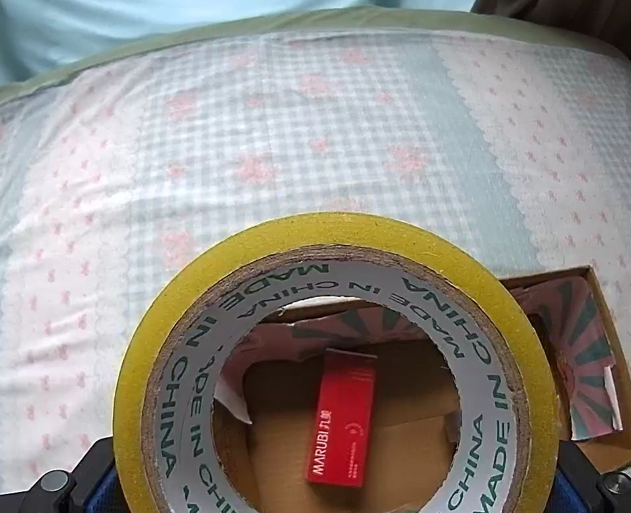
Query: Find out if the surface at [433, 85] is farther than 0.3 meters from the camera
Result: yep
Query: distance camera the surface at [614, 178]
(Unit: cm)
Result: approximately 43.7 centimeters
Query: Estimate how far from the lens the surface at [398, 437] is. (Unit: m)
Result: approximately 0.311 meters
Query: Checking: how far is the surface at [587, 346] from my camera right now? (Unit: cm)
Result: approximately 28.1 centimeters
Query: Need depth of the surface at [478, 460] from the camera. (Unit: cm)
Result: approximately 8.7 centimeters
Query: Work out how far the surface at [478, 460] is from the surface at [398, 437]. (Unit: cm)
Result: approximately 24.7 centimeters
